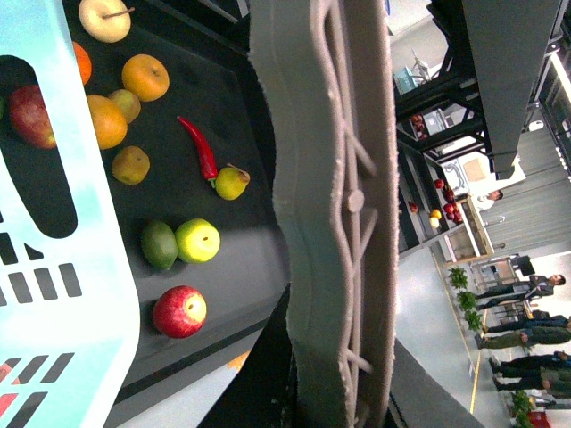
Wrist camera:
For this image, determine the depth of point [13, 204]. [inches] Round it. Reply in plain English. Looks like 10 inches.
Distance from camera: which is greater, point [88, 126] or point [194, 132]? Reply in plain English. point [194, 132]
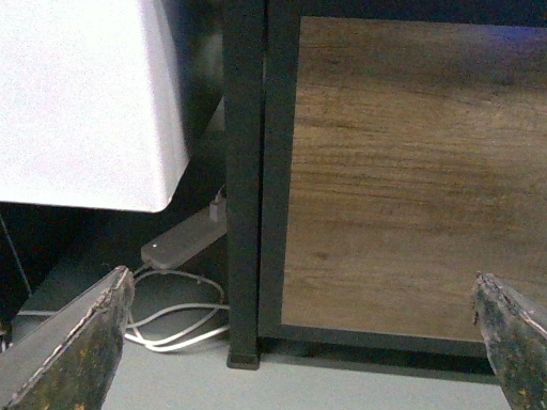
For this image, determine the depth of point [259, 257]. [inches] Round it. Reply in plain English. Looks like 22 inches.
